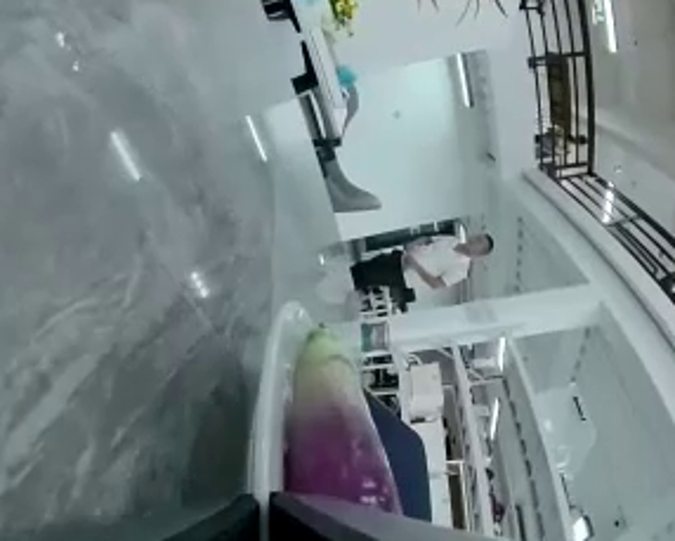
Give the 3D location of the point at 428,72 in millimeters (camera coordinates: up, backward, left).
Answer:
(2853, -5012, -1373)

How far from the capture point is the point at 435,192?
6.046 m

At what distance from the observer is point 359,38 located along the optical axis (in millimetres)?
2653

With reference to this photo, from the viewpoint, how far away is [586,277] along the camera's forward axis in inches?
115.94

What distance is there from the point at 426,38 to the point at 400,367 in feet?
8.468

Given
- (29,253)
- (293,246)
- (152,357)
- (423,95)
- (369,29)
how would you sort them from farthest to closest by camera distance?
(423,95) → (369,29) → (293,246) → (152,357) → (29,253)

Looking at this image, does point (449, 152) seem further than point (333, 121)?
Yes

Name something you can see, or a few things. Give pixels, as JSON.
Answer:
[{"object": "eggplant", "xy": [331, 428]}]

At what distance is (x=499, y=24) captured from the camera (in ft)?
8.453

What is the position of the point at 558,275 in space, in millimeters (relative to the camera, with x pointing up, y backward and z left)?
(-1, -3753, -2398)

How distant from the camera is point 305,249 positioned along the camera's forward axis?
373 mm

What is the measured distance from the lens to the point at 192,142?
18.1 centimetres

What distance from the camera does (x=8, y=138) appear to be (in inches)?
2.84

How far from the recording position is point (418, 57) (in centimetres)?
274.8

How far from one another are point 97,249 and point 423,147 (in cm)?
602.8

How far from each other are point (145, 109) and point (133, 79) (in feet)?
0.051

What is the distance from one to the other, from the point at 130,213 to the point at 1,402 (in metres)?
0.083

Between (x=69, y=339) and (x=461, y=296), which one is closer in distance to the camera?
(x=69, y=339)
